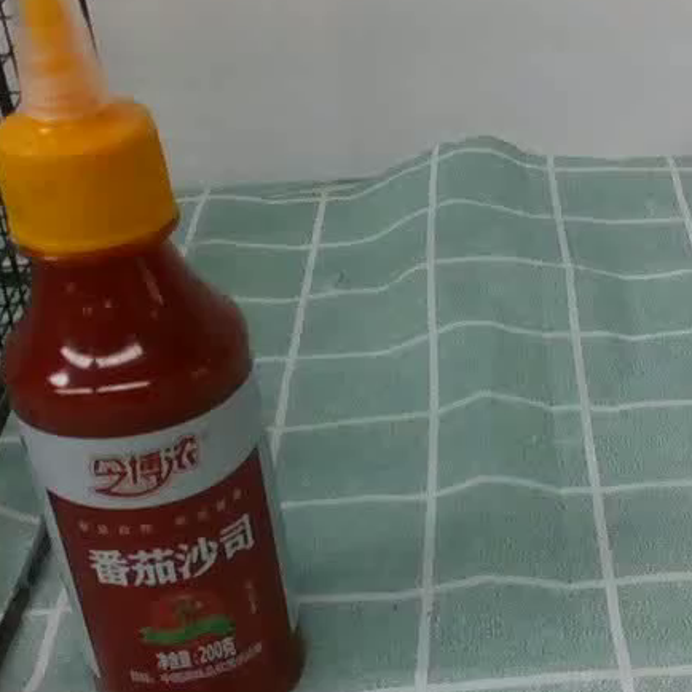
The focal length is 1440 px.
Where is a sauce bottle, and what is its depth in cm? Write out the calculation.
Position in the image: (141, 391)
Endpoints: (8, 384), (241, 318)
Apparent size = sqrt((241 - 8)**2 + (384 - 318)**2) = 242 px
Actual size ~ 4.9 cm
Distance from the camera = focal length * actual size / apparent size = 1440 * 4.9 / 242 = 29.2 cm
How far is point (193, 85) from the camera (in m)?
0.57
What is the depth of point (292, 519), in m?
0.41
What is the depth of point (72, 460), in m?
0.29
